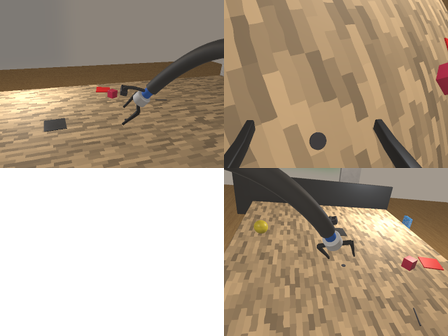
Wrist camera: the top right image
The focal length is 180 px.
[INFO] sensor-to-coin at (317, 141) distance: 6.8 inches
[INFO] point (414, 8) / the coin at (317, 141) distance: 13.4 inches
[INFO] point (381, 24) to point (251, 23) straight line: 7.6 inches
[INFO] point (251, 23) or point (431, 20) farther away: point (431, 20)
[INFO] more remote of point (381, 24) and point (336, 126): point (381, 24)
